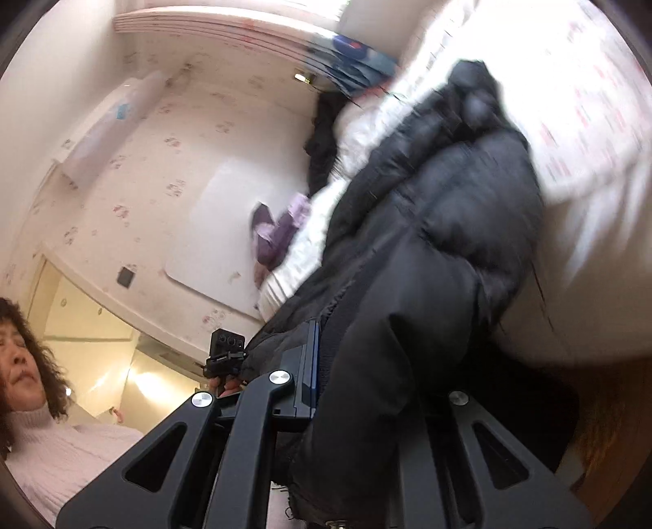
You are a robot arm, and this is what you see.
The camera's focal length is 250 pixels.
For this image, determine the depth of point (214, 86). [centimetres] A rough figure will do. 153 centimetres
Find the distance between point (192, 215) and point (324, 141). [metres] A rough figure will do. 0.84 metres
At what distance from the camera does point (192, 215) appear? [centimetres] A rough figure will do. 127 centimetres
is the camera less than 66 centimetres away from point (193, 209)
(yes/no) no
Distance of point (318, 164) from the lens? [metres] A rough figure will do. 1.27 metres
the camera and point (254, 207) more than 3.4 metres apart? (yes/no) no
